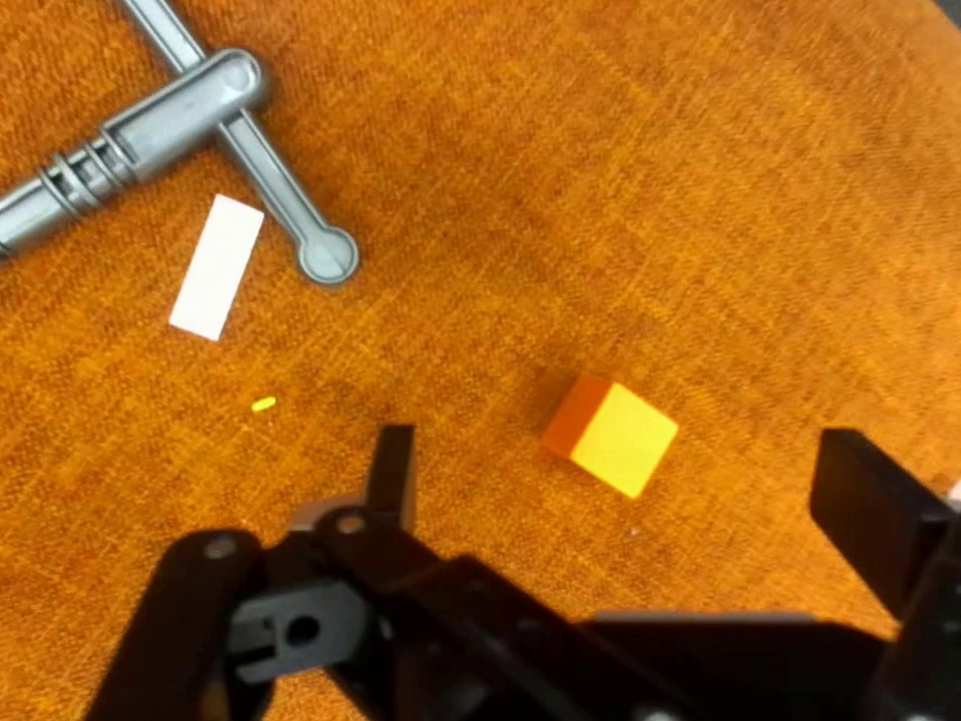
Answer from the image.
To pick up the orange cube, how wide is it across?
0.034 meters

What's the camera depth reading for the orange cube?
0.204 meters

